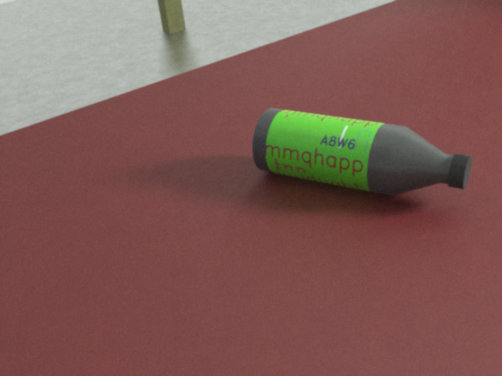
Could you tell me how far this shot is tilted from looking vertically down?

59 deg

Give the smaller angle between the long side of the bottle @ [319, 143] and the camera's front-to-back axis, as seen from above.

57 deg

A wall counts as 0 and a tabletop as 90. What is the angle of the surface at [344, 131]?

67 deg

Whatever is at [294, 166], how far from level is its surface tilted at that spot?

78 deg

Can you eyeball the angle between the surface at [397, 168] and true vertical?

16 deg

